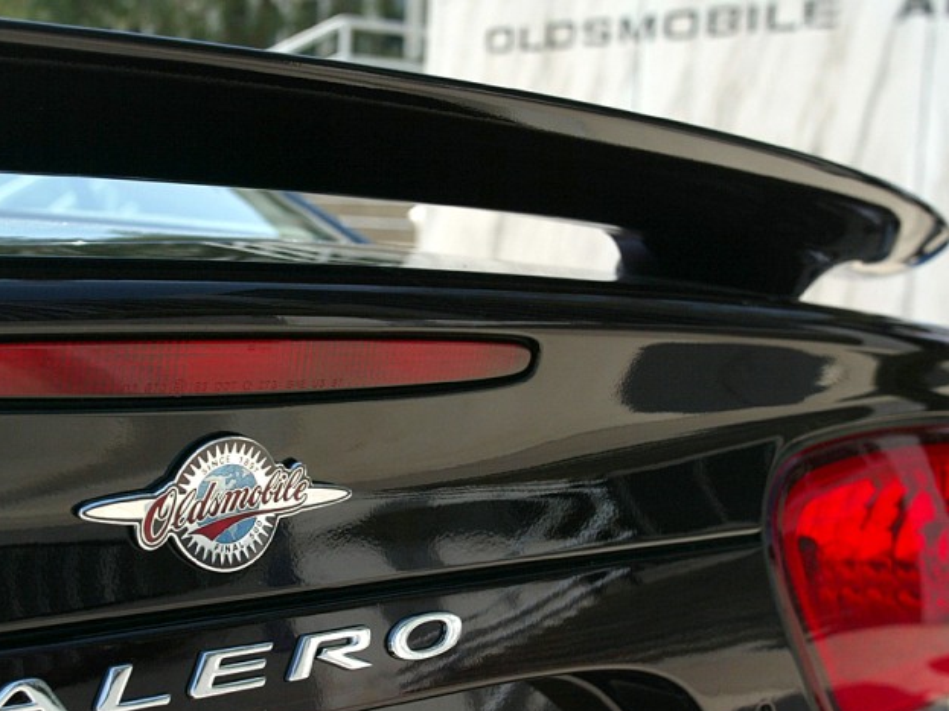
Operator: Quick one: depth of the oldsmobile emblem badge near column 217, row 503?
1. 76.9 cm 2. 116.8 cm
Robot: 1
Operator: Quick one: depth of the point at column 832, row 466?
1. 50.2 cm 2. 91.1 cm
Robot: 2
Operator: Quick one: depth of the point at column 61, row 163?
1. 412.0 cm 2. 38.8 cm 3. 187.4 cm 4. 85.2 cm
Robot: 4
Operator: Quick one: depth of the alero chrome lettering near column 227, row 672?
1. 14.9 cm 2. 25.9 cm 3. 77.9 cm 4. 44.9 cm
Robot: 3
Operator: Quick one: depth of the point at column 125, row 153?
1. 47.7 cm 2. 85.8 cm
Robot: 2
Operator: Quick one: depth of the point at column 489, row 617?
1. 140.2 cm 2. 83.5 cm
Robot: 2
Operator: How much is the distance from the point at column 489, row 617 to the alero chrome lettering near column 227, row 672?
1. 7.5 cm 2. 12.1 cm
Robot: 2
